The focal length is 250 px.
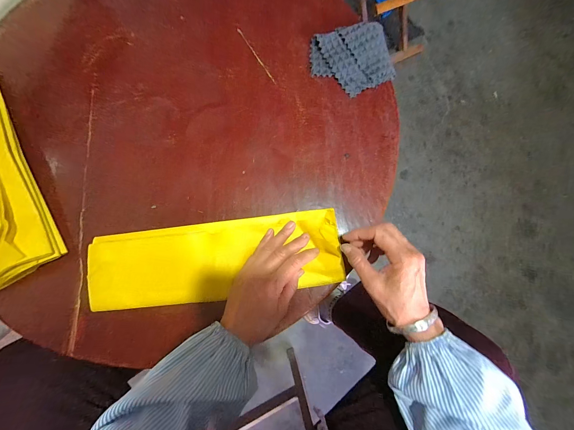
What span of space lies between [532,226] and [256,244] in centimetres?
108.8

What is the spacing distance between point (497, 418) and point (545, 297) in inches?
37.77

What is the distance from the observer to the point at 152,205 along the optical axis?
38.5cm

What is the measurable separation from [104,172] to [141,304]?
0.218 metres

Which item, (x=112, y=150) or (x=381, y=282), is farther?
(x=112, y=150)

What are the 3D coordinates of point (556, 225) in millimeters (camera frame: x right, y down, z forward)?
(954, 37, 884)

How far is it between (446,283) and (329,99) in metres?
0.788

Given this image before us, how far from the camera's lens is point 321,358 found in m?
0.816

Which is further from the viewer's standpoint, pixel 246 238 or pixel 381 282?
pixel 246 238

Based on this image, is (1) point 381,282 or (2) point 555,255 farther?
(2) point 555,255

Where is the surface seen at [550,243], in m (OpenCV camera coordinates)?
(0.954, 0.102, 0.904)

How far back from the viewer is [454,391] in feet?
0.827

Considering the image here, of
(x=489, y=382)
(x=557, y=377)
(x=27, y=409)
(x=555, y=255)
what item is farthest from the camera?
(x=555, y=255)

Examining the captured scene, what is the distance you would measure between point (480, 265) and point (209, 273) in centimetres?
94.4

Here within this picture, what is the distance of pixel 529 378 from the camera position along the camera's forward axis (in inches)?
32.58

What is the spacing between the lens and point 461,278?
873 millimetres

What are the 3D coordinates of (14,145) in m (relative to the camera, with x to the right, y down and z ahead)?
(-0.422, -0.107, 0.387)

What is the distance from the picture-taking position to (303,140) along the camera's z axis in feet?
1.354

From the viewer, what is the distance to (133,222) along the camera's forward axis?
0.384m

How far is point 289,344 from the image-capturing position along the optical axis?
0.806 meters

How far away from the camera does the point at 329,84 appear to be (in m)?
0.428

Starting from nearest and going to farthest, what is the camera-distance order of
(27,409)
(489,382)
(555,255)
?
1. (489,382)
2. (27,409)
3. (555,255)

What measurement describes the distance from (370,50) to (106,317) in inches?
23.47
